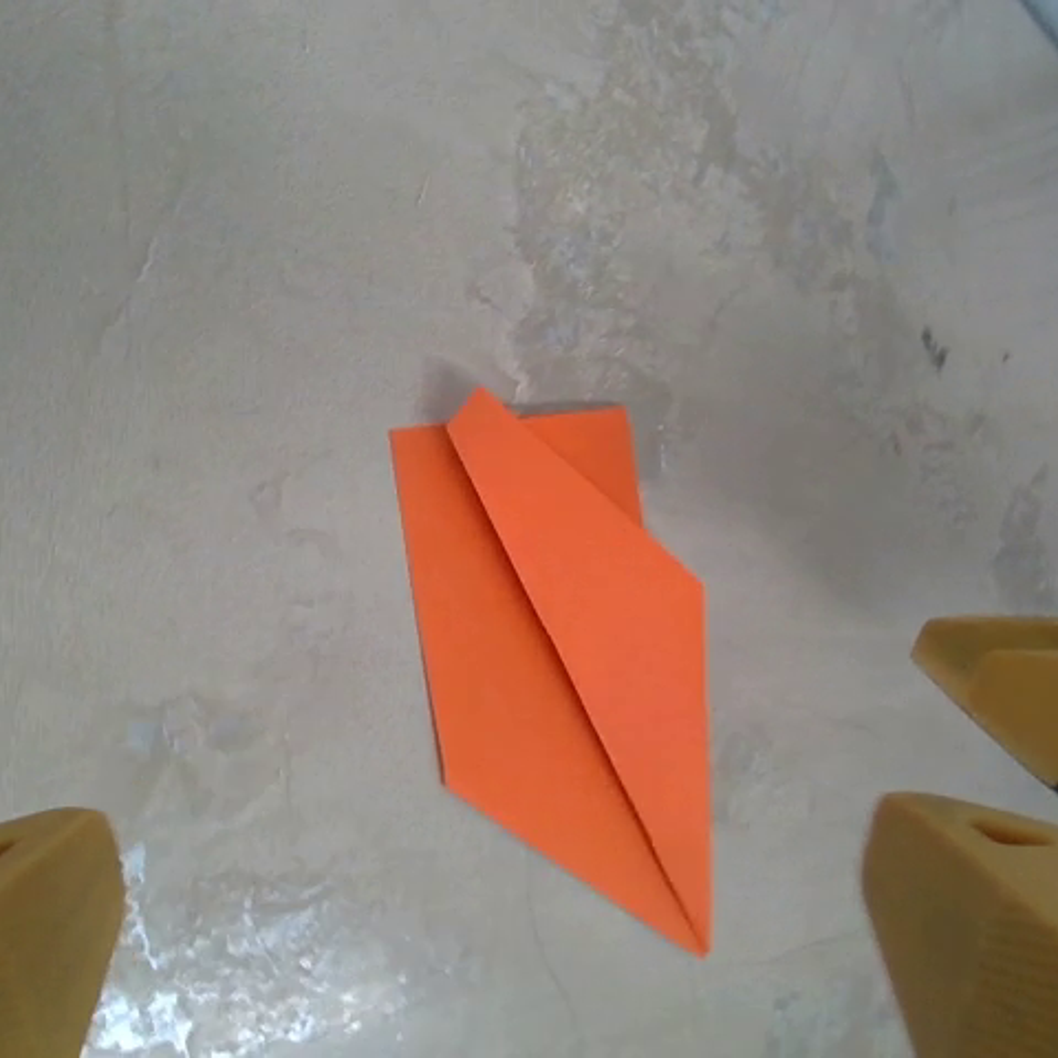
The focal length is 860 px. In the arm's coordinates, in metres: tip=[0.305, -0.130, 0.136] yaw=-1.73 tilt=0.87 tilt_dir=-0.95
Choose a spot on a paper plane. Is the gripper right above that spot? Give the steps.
Paper plane: pixel (563, 684)
Going straight down, the gripper lands at: (120, 726)
Offset right in the picture ≈ 0.134 m
Offset up in the picture ≈ 0.004 m
Picture right, in the arm's axes = (cos(yaw), sin(yaw)) = (cos(-1.73), sin(-1.73)) = (-0.159, -0.987)
Picture up, in the arm's axes = (-sin(yaw), cos(yaw)) = (0.987, -0.159)
Move = offset right × picture right + offset up × picture up = 0.134 × (-0.159, -0.987) + 0.004 × (0.987, -0.159) = (-0.017, -0.133) m
Goal = tip + move = (0.305, -0.130) + (-0.017, -0.133) = (0.288, -0.263) m
Length of the move = √((-0.017)² + (-0.133)²) = 0.134 m
Lined up (within 0.02 m)? 0.134 ≥ 0.02, so no
